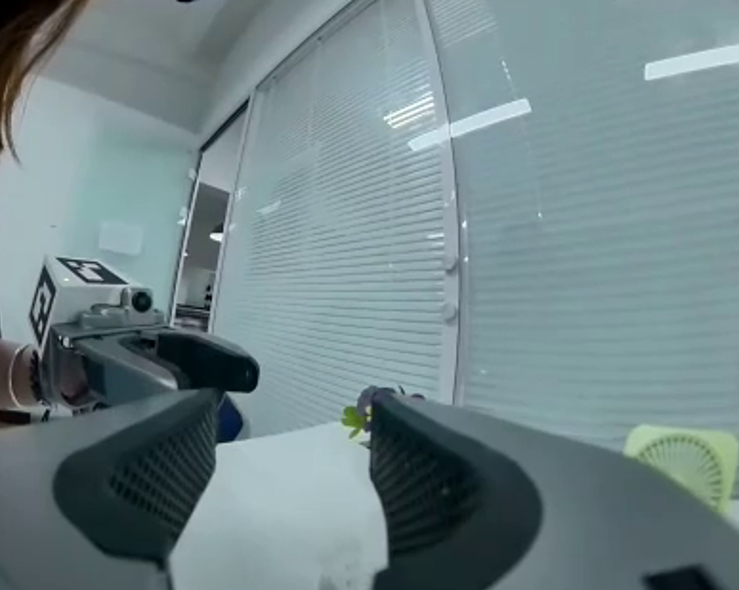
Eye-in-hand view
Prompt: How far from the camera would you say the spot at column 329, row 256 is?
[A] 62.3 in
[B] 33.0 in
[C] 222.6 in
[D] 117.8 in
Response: B

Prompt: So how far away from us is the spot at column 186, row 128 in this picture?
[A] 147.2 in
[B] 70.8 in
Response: B

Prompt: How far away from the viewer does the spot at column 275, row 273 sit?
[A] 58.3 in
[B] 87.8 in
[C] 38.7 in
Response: C

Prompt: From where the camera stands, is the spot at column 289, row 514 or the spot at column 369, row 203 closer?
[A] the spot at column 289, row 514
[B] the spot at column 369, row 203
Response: A

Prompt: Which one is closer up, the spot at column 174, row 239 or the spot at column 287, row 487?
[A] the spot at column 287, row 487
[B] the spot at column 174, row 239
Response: A

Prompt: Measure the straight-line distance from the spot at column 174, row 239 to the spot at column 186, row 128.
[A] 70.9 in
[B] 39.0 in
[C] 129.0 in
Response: B

